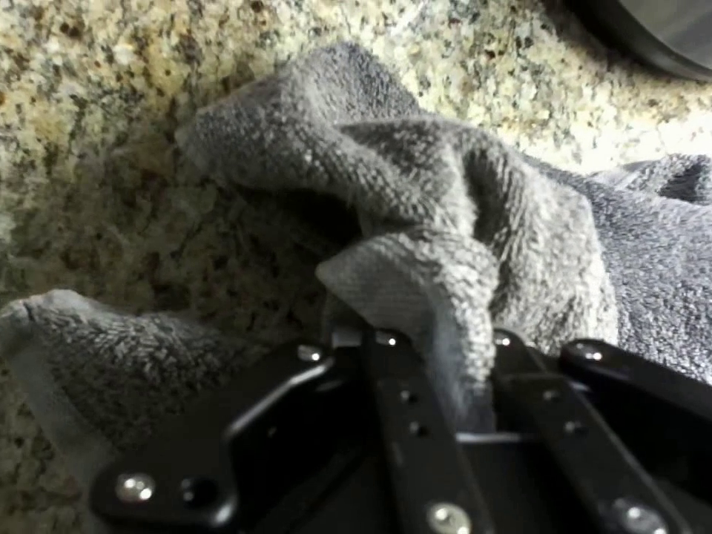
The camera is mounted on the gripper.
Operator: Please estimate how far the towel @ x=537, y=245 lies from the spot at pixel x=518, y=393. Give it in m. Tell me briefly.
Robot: Close to 0.050m.
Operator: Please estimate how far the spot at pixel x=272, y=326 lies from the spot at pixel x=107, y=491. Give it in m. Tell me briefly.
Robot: Close to 0.194m.
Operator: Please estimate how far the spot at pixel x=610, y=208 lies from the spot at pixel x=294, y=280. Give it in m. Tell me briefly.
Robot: Close to 0.146m.
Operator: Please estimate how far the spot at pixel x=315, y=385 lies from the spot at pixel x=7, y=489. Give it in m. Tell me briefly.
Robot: Close to 0.202m.
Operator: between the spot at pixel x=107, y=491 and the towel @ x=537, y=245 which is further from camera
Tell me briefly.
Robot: The towel @ x=537, y=245 is further.
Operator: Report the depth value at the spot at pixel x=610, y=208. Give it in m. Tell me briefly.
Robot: Maybe 0.227m.
